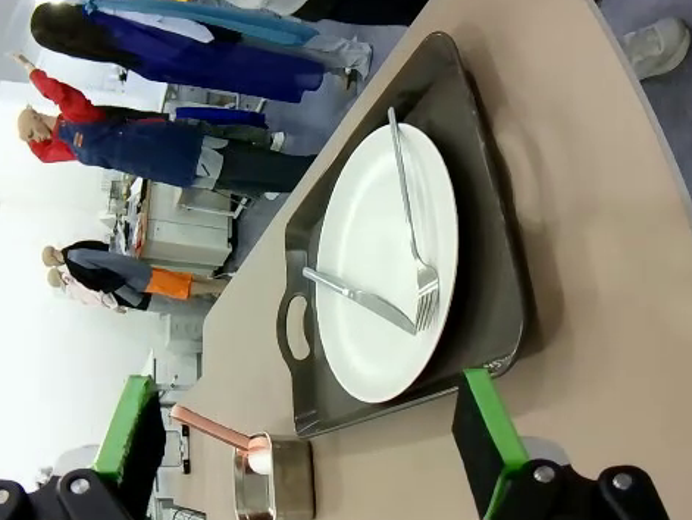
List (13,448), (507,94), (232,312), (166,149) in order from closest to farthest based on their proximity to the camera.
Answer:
(507,94) < (232,312) < (166,149) < (13,448)

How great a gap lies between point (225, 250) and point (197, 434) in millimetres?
2739

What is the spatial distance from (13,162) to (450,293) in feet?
15.57

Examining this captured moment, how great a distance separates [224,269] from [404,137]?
15.182ft

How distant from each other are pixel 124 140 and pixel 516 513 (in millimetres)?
2401

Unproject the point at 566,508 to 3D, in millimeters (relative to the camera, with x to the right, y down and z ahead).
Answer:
(44, 50, 92)

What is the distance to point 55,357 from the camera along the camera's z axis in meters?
3.96

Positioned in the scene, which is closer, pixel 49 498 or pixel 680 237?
pixel 49 498

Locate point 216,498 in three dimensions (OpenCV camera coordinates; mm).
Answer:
(-271, 513, 1042)

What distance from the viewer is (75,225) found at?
4380 mm

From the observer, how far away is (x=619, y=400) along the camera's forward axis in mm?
267

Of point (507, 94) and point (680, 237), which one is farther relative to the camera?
point (507, 94)

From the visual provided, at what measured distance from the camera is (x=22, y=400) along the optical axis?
12.195ft

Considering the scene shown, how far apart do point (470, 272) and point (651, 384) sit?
173mm

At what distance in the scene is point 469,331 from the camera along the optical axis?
0.39 m

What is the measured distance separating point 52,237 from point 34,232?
0.17 metres

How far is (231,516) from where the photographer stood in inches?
36.55

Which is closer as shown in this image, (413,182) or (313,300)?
(413,182)

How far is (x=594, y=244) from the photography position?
0.30 m

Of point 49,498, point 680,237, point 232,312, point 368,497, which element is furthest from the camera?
point 232,312

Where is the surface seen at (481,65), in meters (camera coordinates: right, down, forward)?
(0.113, -0.160, 0.412)

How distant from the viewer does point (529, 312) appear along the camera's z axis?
34.2 cm

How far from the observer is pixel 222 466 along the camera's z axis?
101.5 centimetres
